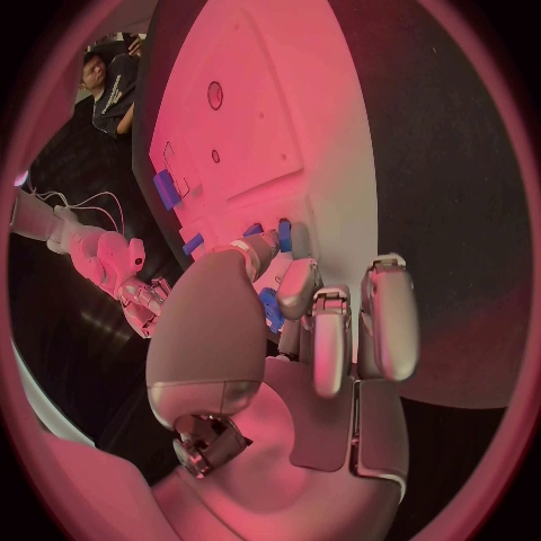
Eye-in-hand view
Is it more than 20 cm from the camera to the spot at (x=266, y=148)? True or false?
false
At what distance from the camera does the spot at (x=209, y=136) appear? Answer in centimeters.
13.3 cm
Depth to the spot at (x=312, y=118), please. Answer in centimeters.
8.1 cm
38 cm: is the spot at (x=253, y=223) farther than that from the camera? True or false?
false
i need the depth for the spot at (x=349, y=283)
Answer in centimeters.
14.1 cm
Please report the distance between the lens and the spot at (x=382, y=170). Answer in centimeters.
7.5 cm
